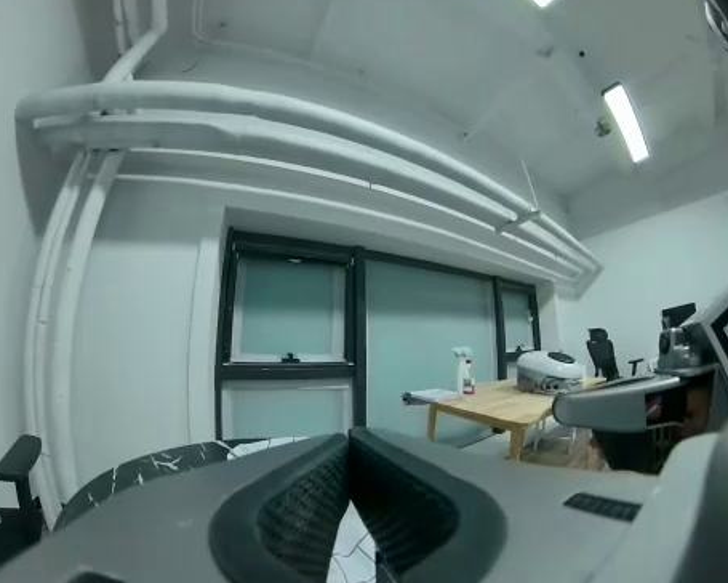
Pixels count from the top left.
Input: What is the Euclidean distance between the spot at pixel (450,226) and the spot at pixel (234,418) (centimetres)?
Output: 200.2 cm
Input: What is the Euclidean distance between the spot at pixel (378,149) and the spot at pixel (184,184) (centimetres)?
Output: 101.3 cm
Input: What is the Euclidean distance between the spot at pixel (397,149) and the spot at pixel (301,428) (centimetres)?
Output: 166.1 cm
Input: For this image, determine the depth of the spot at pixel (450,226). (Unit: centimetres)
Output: 182.0 cm
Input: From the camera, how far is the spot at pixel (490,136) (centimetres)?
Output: 225.4 cm
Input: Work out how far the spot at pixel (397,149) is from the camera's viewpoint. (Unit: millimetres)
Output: 1071 mm
